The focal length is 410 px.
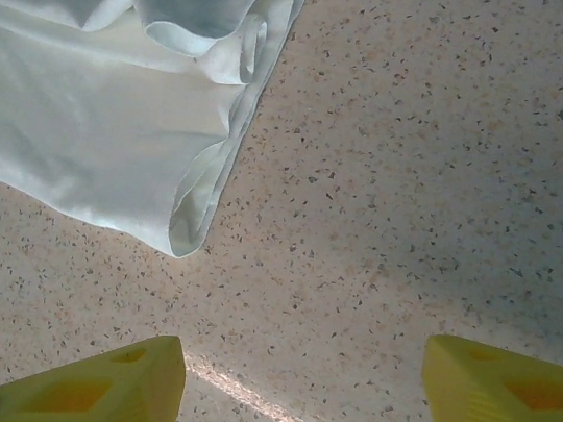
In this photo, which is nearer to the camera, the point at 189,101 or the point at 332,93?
the point at 332,93

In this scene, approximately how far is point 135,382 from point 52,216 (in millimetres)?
214

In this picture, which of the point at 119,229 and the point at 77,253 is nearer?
the point at 119,229

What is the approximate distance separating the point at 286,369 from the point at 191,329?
53mm

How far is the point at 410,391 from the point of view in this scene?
6.65 inches

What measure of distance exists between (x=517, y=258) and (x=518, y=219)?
0.053 ft

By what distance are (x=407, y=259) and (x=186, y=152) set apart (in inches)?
4.97

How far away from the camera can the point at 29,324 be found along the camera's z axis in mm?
246

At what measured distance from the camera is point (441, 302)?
169 millimetres

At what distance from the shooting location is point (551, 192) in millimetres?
160

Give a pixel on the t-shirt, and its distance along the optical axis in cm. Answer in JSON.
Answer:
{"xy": [97, 96], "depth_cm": 25.1}

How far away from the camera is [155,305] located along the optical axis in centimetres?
21.8

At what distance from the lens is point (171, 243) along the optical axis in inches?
8.17

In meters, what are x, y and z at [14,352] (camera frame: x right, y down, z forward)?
(-0.158, 0.084, 0.247)

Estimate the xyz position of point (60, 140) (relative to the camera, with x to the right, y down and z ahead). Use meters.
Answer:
(-0.137, -0.044, 0.257)

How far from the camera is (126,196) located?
22.5 centimetres

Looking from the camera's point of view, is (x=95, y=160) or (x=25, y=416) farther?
(x=95, y=160)

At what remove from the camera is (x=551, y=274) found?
0.156m
